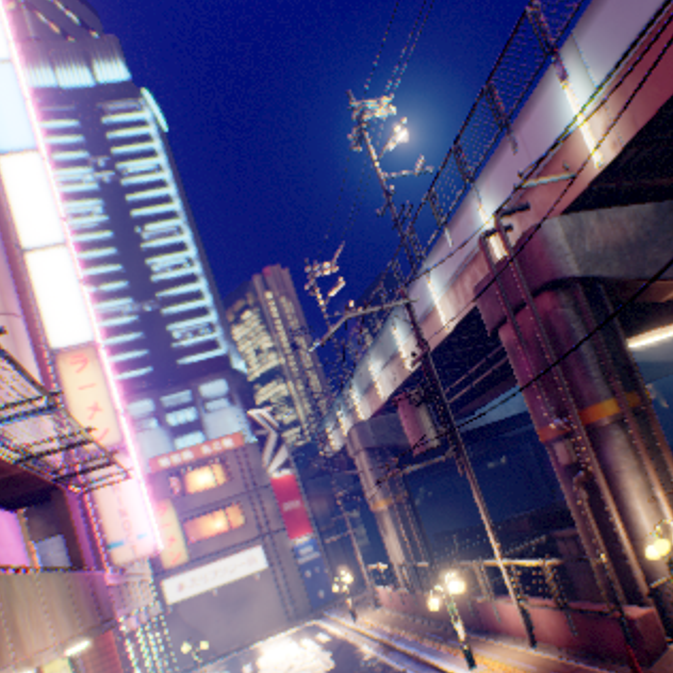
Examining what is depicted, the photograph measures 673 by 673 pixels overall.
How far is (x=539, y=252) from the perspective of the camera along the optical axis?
48.2 ft

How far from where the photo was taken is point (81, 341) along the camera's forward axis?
23048 millimetres

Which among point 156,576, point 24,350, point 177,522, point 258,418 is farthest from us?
point 258,418

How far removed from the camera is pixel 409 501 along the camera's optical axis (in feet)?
115

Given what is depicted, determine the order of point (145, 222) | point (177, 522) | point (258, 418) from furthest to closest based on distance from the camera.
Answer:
point (145, 222), point (258, 418), point (177, 522)

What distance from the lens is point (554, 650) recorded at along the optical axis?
15055 mm

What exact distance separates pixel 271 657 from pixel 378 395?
13784 mm

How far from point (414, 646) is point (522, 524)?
833 inches

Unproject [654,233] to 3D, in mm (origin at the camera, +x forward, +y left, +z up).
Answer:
(15021, -7405, 2377)

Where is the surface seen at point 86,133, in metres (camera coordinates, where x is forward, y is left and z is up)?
(82.77, 26.71, 22.07)

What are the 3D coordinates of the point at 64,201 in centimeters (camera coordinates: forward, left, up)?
(7983, 2813, 1404)

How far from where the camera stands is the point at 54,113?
8294 cm

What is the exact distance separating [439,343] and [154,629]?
18.0m

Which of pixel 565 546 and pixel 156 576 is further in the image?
pixel 156 576

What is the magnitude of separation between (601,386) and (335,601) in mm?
35512

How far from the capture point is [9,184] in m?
24.4

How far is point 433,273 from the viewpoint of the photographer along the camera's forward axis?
22557 mm

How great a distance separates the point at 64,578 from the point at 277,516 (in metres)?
34.0

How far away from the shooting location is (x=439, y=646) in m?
20.3

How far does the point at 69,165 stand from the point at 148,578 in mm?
61059

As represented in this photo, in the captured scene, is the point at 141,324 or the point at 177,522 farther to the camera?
the point at 141,324

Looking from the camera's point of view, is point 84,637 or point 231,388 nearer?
point 84,637

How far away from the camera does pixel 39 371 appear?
2165 centimetres
